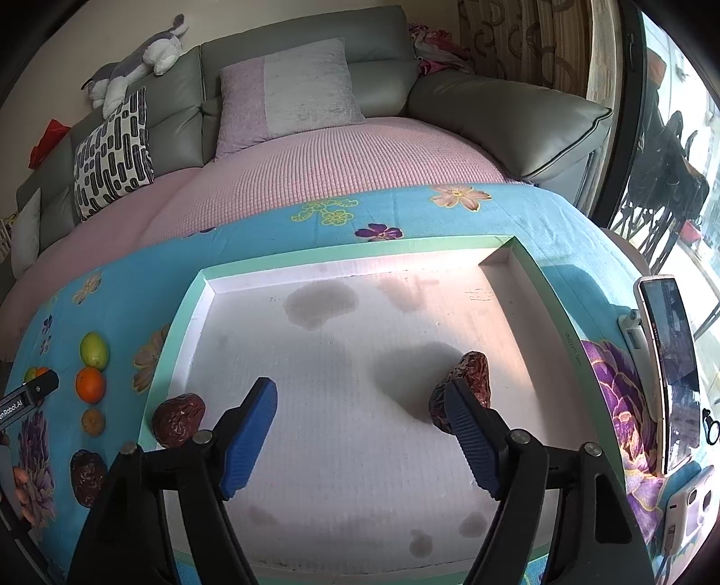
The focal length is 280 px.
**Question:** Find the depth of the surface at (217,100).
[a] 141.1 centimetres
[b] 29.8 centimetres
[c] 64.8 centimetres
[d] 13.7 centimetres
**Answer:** c

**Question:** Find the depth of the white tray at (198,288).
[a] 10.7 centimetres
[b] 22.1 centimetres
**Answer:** b

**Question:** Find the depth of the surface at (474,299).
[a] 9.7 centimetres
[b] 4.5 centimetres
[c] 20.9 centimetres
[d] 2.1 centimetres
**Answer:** c

